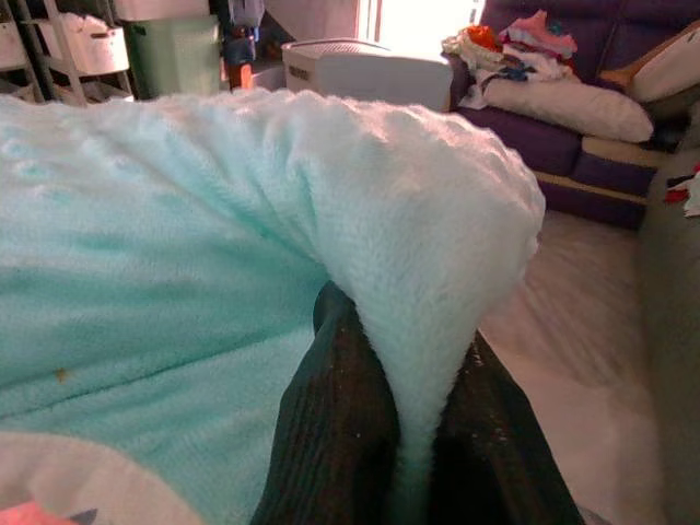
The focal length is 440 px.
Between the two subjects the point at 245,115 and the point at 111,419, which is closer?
the point at 111,419

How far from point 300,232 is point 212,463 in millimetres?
49

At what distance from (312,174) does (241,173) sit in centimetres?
2.7

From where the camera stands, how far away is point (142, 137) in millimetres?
135

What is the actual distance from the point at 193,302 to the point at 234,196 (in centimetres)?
2.7

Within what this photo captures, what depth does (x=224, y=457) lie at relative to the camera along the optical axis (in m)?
0.086

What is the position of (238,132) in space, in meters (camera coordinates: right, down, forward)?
(-0.029, -0.034, 0.117)

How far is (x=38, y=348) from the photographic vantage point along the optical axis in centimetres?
9.8

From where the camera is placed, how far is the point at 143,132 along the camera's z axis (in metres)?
0.136

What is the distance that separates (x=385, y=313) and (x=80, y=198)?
90mm

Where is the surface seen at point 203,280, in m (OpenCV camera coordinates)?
(-0.035, 0.004, 0.107)

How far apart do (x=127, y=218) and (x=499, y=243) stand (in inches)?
3.40

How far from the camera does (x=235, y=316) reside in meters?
0.108

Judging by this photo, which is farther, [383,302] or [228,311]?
[228,311]

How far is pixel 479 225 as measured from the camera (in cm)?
7.2

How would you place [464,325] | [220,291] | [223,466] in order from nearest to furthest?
[464,325], [223,466], [220,291]

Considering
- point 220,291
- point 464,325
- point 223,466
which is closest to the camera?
point 464,325

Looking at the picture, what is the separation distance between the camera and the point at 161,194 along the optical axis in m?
0.112

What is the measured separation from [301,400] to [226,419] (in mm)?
41

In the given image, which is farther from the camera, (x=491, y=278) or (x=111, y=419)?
(x=111, y=419)

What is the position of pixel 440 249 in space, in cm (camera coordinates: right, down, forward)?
(1.4, -0.2, 6.7)

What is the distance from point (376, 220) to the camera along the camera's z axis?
72 mm

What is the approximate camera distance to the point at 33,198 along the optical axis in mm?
112
